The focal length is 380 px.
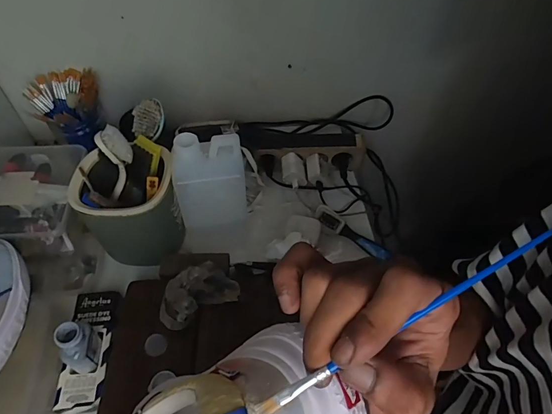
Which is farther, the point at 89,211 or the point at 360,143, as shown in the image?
the point at 360,143

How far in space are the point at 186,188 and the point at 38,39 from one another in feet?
1.233

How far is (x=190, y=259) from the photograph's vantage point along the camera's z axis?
53.3cm

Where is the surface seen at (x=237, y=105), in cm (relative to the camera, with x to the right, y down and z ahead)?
(-8.0, -21.1, 79.4)

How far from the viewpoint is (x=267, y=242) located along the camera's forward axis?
1.974 feet

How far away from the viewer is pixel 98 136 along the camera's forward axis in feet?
1.444

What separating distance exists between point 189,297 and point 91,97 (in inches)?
14.77

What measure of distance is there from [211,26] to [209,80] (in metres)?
0.117

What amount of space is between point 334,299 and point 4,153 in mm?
586

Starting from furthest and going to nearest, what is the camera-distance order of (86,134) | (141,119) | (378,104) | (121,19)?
(378,104)
(86,134)
(121,19)
(141,119)

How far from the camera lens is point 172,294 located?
478 mm

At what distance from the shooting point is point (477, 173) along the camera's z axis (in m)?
1.042

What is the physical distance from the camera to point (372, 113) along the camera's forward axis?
0.780 m

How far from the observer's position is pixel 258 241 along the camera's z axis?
0.603 m

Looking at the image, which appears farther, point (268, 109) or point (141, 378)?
point (268, 109)

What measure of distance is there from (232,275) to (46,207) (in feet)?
0.937

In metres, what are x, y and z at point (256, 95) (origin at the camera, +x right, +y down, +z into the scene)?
(-0.040, -0.223, 0.765)

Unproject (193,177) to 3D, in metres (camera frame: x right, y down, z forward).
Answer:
(-0.098, -0.035, 0.453)

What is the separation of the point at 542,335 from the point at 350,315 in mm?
196

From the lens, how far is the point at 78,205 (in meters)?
0.458

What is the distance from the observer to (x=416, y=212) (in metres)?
1.099

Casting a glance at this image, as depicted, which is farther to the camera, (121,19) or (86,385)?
(121,19)

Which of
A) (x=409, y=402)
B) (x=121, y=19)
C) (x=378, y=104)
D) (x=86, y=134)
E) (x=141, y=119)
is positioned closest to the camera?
(x=409, y=402)
